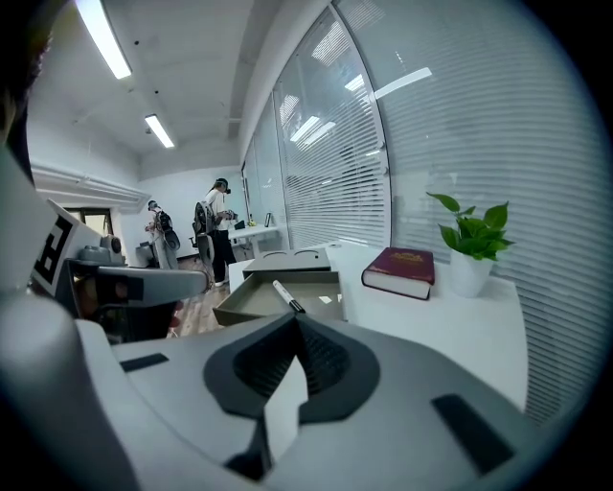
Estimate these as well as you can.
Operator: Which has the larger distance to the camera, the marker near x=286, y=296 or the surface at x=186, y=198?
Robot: The surface at x=186, y=198
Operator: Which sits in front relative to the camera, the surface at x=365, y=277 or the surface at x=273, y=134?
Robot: The surface at x=365, y=277
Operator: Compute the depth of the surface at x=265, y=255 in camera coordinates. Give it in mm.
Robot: 508 millimeters
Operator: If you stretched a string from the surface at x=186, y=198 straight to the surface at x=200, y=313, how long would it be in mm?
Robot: 3178 millimeters
